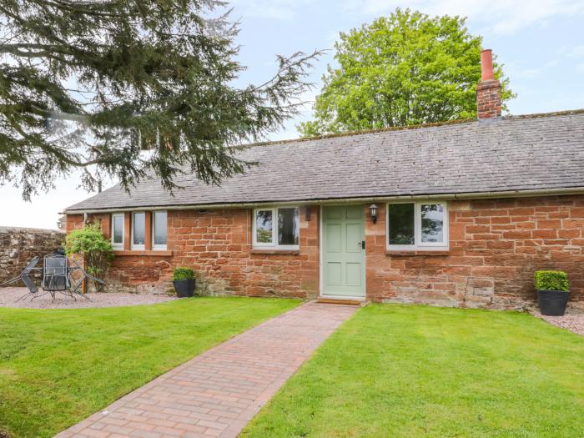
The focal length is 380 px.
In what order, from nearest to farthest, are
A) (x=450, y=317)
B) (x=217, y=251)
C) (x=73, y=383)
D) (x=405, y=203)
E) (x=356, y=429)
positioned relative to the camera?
(x=356, y=429) < (x=73, y=383) < (x=450, y=317) < (x=405, y=203) < (x=217, y=251)

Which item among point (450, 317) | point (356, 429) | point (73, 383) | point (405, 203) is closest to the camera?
point (356, 429)

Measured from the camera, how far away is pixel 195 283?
11.7 meters

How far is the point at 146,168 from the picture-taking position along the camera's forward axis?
5234mm

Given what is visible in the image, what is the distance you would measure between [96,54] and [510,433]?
19.7 feet

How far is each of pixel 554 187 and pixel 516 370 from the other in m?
5.21

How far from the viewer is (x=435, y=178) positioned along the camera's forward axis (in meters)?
9.71

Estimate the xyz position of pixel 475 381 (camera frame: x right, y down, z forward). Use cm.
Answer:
(207, 183, 432)

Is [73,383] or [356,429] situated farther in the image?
[73,383]

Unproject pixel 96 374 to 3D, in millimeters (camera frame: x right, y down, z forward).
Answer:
(-2288, 1815, 4492)

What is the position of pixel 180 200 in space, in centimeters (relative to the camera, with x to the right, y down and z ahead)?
(-347, -57, 1195)

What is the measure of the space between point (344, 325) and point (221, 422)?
411 cm

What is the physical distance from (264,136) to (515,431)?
4.26 metres

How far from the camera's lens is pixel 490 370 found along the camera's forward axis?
471cm

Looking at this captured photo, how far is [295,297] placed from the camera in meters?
10.5

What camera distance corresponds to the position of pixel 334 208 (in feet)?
34.7

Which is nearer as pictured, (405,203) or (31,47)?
(31,47)

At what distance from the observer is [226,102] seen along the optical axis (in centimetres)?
478

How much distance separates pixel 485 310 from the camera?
8.70 metres

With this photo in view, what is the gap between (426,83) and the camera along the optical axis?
21375 mm

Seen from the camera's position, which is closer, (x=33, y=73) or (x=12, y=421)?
(x=12, y=421)

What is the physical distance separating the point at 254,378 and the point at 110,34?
4551 millimetres

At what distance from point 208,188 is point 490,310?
8592 millimetres
